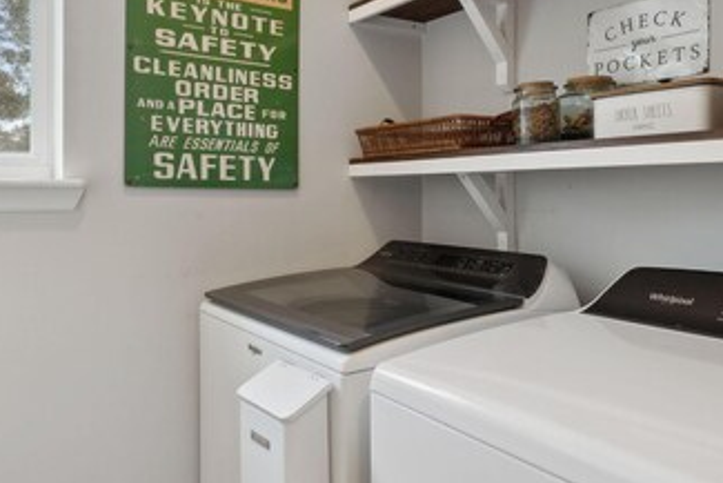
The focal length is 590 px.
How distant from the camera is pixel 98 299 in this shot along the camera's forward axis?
1479mm

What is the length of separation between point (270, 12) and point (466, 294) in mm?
985

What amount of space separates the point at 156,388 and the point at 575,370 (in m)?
1.12

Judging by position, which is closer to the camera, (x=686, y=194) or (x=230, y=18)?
(x=686, y=194)

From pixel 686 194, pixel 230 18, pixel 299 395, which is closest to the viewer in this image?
pixel 299 395

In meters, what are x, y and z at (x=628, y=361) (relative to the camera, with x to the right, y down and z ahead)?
(0.40, 0.18, 0.91)

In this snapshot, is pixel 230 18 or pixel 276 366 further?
pixel 230 18

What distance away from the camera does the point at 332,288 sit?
1.51 m

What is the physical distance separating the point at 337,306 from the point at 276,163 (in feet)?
1.93

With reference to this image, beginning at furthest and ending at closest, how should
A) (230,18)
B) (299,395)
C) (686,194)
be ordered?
(230,18) > (686,194) > (299,395)

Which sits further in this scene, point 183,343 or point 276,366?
point 183,343

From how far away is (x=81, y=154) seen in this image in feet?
4.72

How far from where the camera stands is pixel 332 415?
1.05 m

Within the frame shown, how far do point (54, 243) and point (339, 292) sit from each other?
0.71 meters

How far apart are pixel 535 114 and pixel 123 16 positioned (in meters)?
1.05

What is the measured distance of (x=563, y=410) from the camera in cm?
74

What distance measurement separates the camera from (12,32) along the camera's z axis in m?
1.42

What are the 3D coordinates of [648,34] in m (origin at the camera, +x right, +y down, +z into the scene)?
(0.68, -0.49, 1.41)

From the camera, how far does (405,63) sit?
2.03m

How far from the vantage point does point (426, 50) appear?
6.73ft

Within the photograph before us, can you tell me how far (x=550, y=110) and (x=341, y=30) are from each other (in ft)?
2.61

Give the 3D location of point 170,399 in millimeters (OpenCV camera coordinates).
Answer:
(-520, 424, 1591)

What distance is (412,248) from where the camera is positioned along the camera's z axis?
182cm
